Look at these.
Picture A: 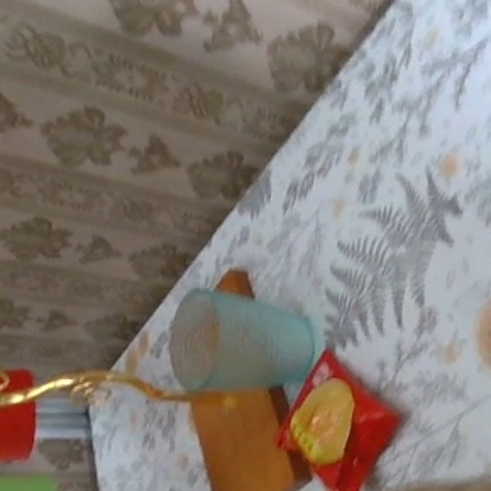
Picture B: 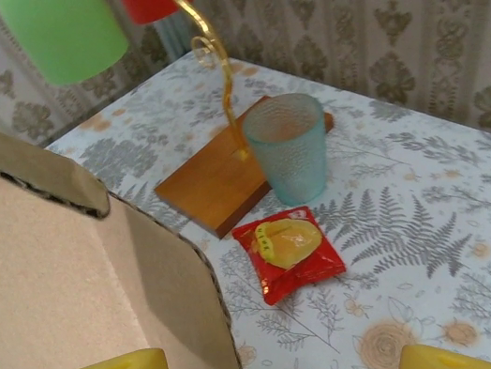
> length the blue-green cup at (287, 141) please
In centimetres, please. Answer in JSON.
{"value_cm": 11.2}
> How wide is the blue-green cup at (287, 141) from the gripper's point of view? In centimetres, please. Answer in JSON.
{"value_cm": 7.0}
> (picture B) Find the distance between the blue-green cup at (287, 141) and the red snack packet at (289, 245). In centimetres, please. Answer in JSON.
{"value_cm": 9.3}
